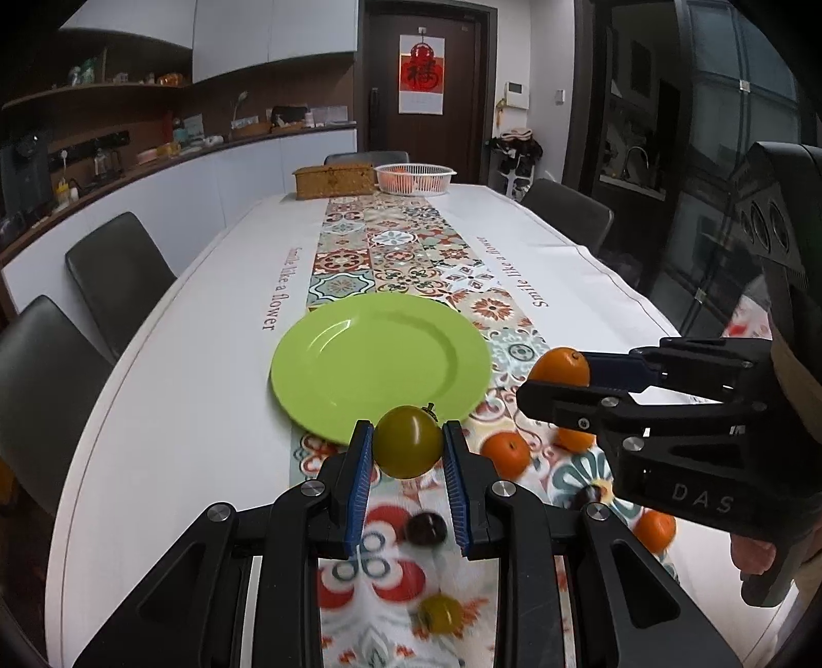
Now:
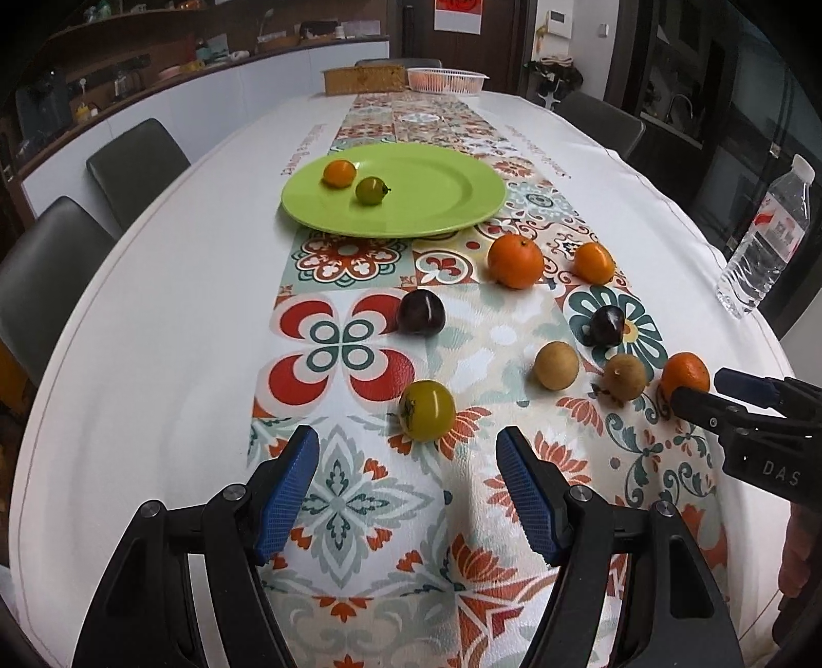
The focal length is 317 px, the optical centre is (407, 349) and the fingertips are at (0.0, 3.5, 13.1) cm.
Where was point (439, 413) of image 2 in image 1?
[452, 621]
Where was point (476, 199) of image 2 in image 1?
[462, 376]
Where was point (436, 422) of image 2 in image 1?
[450, 625]
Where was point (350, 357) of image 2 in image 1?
[369, 568]
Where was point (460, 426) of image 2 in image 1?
[466, 616]
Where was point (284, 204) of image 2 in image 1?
[274, 387]
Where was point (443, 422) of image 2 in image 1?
[455, 623]
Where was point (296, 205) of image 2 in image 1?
[288, 396]
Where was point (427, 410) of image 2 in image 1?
[443, 622]
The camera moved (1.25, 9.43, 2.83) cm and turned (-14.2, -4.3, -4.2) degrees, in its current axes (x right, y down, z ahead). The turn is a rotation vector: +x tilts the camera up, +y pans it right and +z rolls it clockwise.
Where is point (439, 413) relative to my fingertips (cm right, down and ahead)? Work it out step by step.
In image 1: (452, 621)
Lens distortion: too large to triangulate
Depth: about 13.7 cm
Right of the camera = (x - centre x) * depth / focal length = (439 - 407) * 13.7 / 317 = 1.4 cm
Down from the camera = (y - centre y) * depth / focal length = (413 - 349) * 13.7 / 317 = 2.8 cm
From the fingertips = (right, down, depth) - fingertips = (1.4, 2.8, 13.7) - (0.0, 3.5, 13.1) = (1.4, -0.7, 0.6) cm
If I closed now, would that point be between the fingertips? maybe
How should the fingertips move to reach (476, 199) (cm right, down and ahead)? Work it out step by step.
In image 1: (462, 376)
Lens distortion: too large to triangulate
Depth: about 26.5 cm
Right of the camera: about 6.4 cm
Down from the camera: about -13.9 cm
From the fingertips = (right, down, depth) - fingertips = (6.4, -13.9, 26.5) - (0.0, 3.5, 13.1) = (6.4, -17.4, 13.4) cm
If I closed now, would that point be between the fingertips? no
